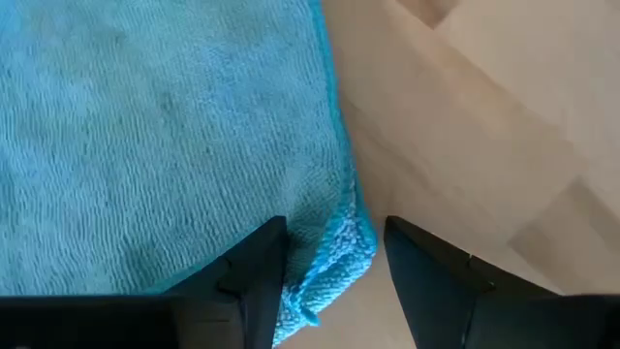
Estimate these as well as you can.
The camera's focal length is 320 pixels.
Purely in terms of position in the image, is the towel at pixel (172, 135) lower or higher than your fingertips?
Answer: Higher.
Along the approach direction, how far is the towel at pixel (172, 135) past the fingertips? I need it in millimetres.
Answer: Roughly 21 millimetres.
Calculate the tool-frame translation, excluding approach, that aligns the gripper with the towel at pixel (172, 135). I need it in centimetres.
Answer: Left: 6.4 centimetres, up: 3.0 centimetres.
